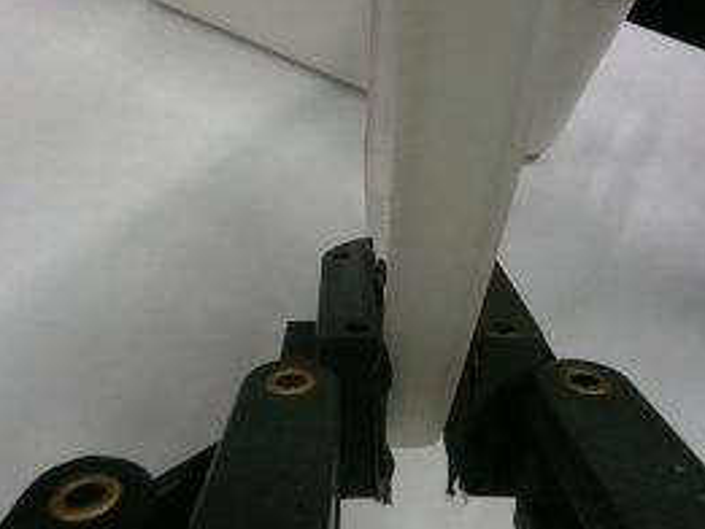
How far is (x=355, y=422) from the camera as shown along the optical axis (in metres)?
0.08

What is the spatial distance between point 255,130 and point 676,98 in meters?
0.28

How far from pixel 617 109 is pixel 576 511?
0.35 m

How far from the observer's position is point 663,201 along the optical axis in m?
0.31

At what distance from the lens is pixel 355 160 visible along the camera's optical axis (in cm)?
29.2

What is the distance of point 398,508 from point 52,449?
4.30 inches

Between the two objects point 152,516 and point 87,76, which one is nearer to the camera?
point 152,516

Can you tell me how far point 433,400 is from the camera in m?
0.09

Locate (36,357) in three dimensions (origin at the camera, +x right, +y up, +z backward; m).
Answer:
(-0.108, -0.032, -0.199)

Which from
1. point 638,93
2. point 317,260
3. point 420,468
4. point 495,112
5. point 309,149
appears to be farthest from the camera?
point 638,93

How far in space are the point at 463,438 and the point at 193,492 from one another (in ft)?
0.12

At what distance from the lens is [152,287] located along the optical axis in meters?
0.23

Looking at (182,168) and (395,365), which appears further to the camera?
(182,168)

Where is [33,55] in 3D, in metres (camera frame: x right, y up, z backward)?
(-0.170, 0.112, -0.312)

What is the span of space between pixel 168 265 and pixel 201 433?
7.3 centimetres

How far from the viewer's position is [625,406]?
0.226 ft

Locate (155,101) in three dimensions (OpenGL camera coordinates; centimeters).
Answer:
(-10.1, 8.4, -30.0)

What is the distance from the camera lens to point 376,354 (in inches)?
3.24

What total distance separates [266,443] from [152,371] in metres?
0.15

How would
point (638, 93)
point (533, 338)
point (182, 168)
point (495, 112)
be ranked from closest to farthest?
point (495, 112) → point (533, 338) → point (182, 168) → point (638, 93)

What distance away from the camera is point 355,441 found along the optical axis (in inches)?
3.25

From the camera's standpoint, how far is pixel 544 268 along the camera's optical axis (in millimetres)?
263

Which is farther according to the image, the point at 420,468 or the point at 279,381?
the point at 420,468
